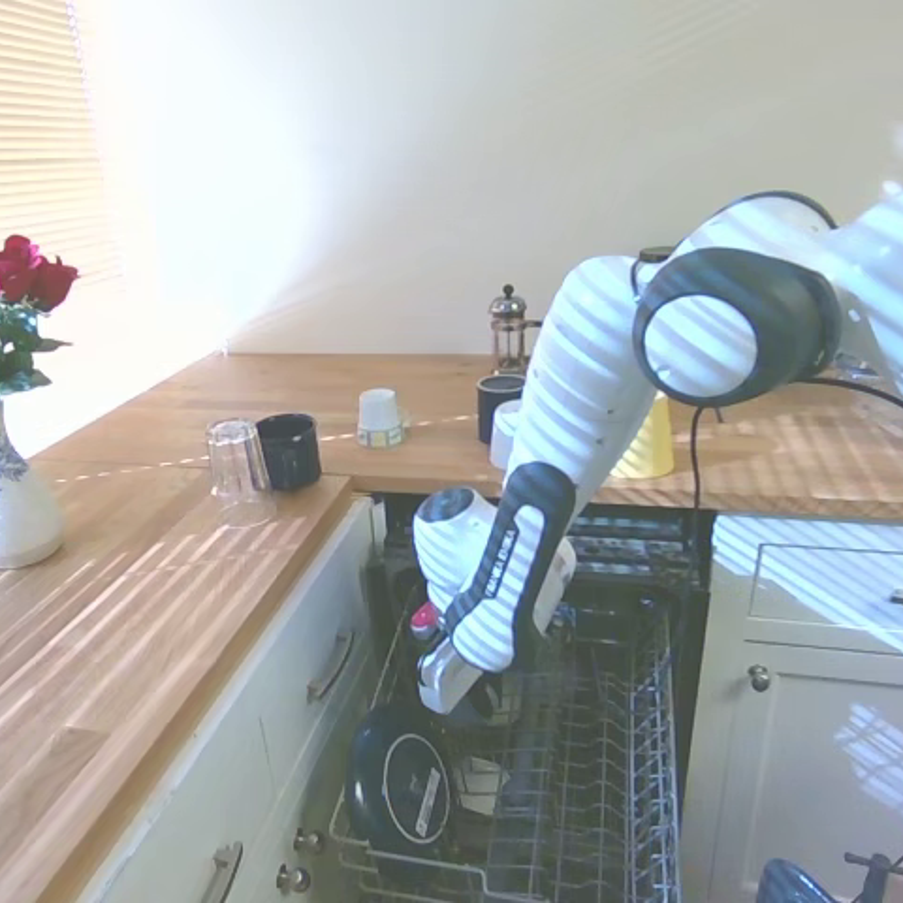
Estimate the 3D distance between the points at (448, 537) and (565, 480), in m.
0.191
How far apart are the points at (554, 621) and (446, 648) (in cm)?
20.0
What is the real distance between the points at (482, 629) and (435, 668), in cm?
14.9
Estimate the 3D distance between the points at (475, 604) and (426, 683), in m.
0.175
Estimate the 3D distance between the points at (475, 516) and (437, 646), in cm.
17.5
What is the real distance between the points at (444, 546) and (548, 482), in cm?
18.9
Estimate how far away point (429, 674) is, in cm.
87.7
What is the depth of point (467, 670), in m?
0.913
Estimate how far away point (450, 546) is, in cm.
81.9
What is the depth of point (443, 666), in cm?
87.4
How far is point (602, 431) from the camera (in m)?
0.659
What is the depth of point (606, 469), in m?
0.667
